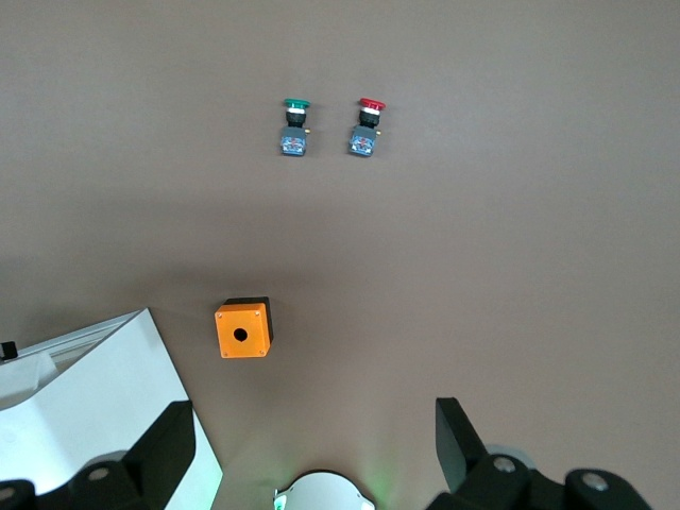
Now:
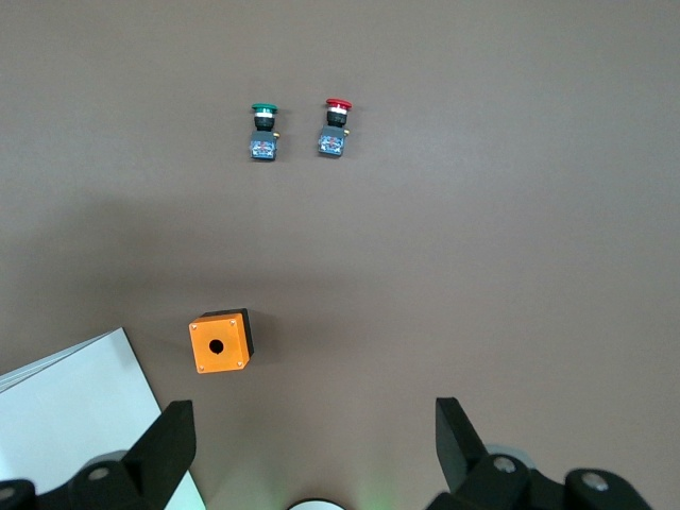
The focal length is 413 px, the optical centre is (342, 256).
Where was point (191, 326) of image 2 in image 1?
[217, 314]
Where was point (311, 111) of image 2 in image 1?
[344, 107]
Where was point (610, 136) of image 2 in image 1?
[639, 153]
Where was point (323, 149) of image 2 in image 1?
[354, 149]
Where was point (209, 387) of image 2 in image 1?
[230, 367]
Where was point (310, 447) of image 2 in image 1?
[322, 426]
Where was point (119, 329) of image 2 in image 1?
[145, 310]
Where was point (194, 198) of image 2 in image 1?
[222, 188]
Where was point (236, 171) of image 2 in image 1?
[264, 164]
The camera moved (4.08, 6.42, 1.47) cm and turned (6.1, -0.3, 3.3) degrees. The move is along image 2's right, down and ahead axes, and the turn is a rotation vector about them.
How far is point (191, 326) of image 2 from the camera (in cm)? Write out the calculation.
Match in image 1: (217, 314)
Lens distortion: small
Corrected for the turn = (217, 314) rotated by (-6.1, 0.3, -3.3) degrees = (222, 367)
Disparity in y = 367 - 326 = 41 px
Pixels from centre = 367 - 256 = 111 px
Depth = (focal length * move down - pixels from centre * move ahead) / disparity = (413 * 6.42 - 111 * 1.47) / 41 = (2651.46 - 163.17) / 41 = 2488.29 / 41 = 60.7 cm
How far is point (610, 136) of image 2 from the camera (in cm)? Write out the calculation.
Match in image 1: (639, 153)
Lens distortion: small
Corrected for the turn = (639, 153) rotated by (-6.1, 0.3, -3.3) degrees = (630, 182)
Disparity in y = 182 - 136 = 46 px
Pixels from centre = 182 - 256 = -74 px
Depth = (focal length * move down - pixels from centre * move ahead) / disparity = (413 * 6.42 - (-74) * 1.47) / 46 = (2651.46 - (-108.78)) / 46 = 2760.24 / 46 = 60.0 cm
